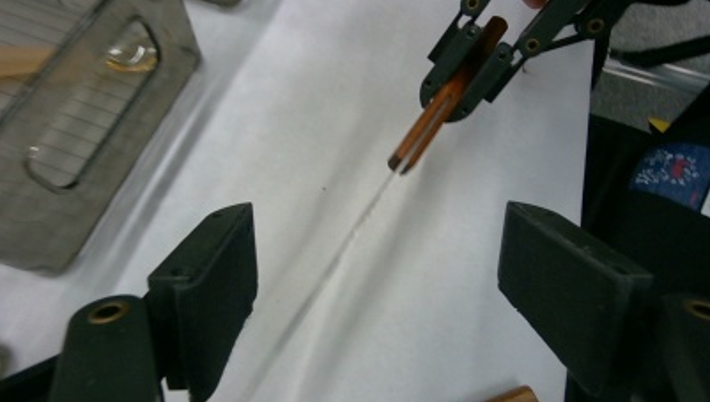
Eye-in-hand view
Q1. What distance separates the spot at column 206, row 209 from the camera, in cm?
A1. 20.1 cm

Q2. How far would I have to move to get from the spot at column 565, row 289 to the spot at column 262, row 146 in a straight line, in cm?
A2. 17.7 cm

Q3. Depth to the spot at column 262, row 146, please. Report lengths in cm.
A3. 21.8 cm

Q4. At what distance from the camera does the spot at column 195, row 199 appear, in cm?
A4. 20.2 cm

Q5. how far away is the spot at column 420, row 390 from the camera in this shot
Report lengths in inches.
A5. 7.0 in

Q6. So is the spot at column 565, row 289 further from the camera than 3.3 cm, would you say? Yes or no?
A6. yes

